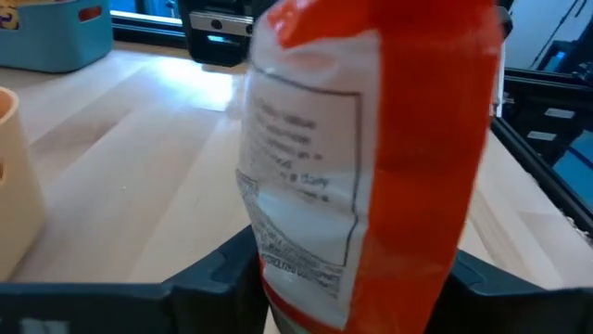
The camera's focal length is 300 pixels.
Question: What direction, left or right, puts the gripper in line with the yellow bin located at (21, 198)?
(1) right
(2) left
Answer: (2)

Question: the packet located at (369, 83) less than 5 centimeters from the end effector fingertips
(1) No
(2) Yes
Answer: (1)

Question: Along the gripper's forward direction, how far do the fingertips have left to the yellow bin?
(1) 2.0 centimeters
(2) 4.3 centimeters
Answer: (2)

